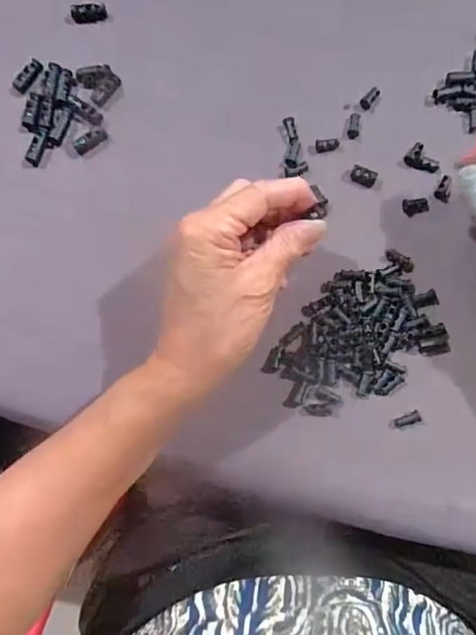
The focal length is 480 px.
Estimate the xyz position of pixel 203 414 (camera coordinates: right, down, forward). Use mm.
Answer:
(-21, 63, 305)

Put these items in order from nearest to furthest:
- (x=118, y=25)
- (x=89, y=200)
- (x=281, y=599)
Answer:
(x=281, y=599)
(x=118, y=25)
(x=89, y=200)

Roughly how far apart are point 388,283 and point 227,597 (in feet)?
0.762

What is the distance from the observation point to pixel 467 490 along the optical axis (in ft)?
0.923

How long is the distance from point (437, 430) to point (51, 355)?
24.00 inches

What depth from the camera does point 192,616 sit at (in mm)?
296

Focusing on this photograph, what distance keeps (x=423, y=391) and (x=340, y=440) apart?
0.064 meters

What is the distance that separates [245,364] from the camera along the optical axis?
31.5 cm

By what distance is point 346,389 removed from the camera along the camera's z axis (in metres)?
0.309

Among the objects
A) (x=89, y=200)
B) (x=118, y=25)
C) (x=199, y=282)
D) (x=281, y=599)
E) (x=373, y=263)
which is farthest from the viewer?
(x=89, y=200)

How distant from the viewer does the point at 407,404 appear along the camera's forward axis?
0.996 feet

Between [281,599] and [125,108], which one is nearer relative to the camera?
[281,599]

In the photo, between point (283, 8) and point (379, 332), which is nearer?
point (379, 332)

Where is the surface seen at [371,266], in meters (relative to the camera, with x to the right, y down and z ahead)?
(0.092, -0.034, 0.328)

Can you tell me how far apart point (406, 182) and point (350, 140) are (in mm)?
50

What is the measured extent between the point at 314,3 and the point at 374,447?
0.602m

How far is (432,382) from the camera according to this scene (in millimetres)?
307

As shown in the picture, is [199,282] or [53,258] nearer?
[199,282]

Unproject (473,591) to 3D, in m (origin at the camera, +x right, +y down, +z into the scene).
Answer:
(0.186, 0.216, 0.344)

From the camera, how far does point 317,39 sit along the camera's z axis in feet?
2.238

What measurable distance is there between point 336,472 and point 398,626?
0.102 meters

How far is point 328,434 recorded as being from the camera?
0.988 feet

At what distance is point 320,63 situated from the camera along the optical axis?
69.9cm
